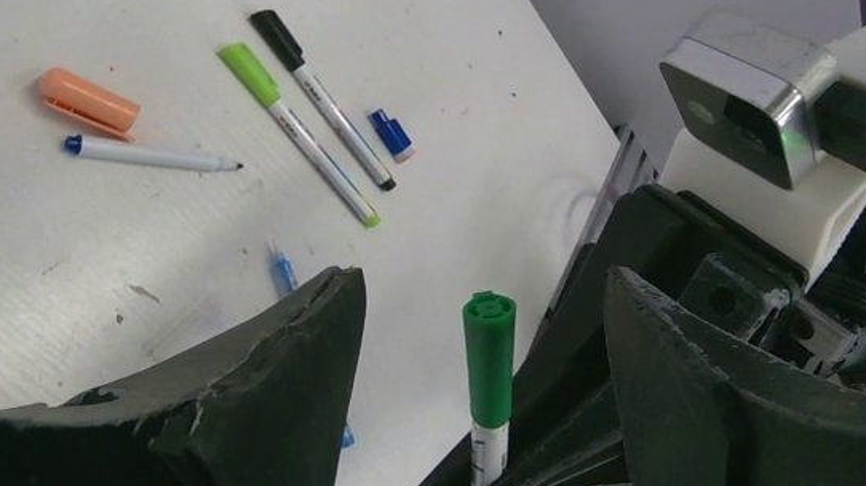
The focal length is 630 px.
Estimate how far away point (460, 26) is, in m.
0.552
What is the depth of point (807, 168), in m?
0.172
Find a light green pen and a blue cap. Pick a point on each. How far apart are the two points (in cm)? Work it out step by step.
Light green pen: pixel (237, 55), depth ≈ 36.6 cm
Blue cap: pixel (387, 127), depth ≈ 43.8 cm
Difference in the image plane ≈ 8.5 cm
Depth difference = 43.8 - 36.6 = 7.2 cm
Total distance = √(difference in the image plane² + depth difference²) = √(8.5² + 7.2²) = 11.1 cm
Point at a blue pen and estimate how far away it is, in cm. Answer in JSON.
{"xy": [283, 270], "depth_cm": 35.5}
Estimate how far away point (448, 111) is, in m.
0.507
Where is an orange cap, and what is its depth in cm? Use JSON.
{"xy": [77, 98], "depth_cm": 28.5}
